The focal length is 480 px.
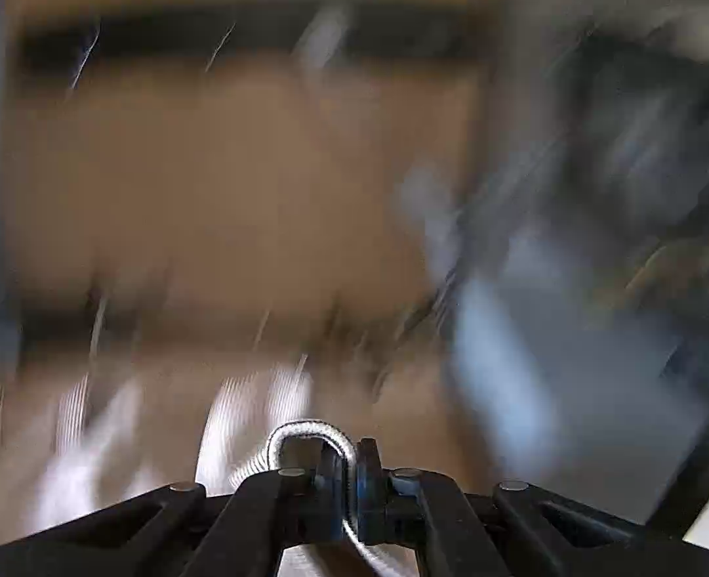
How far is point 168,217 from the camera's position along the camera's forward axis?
489mm

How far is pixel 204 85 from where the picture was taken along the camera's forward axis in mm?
437

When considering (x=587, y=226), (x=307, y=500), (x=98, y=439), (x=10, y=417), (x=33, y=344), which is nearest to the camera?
(x=307, y=500)

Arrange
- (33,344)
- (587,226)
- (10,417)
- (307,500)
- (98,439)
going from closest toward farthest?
(307,500) < (587,226) < (98,439) < (10,417) < (33,344)

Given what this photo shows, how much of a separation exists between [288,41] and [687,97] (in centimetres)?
35.1

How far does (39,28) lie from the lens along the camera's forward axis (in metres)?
0.388

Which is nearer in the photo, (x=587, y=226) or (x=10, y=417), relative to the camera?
(x=587, y=226)

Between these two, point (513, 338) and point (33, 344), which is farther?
point (33, 344)

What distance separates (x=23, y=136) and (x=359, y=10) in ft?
1.209

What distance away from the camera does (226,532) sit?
0.067 metres

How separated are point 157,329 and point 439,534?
0.502 meters

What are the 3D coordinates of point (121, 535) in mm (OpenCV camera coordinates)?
(-38, 39, 68)

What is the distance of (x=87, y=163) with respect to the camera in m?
0.458

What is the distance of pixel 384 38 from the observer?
0.425 m

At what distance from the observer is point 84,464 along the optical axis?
0.290 metres

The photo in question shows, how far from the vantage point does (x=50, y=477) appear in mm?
292

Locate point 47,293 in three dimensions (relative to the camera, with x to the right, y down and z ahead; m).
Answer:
(-0.360, -0.002, 0.511)

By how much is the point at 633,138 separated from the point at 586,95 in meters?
0.052

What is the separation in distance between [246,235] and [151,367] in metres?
0.166

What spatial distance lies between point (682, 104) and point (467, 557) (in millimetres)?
213

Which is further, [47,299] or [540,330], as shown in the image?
[47,299]

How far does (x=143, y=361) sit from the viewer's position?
1.578ft

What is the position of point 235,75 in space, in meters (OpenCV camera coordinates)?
(-0.111, -0.203, 0.436)
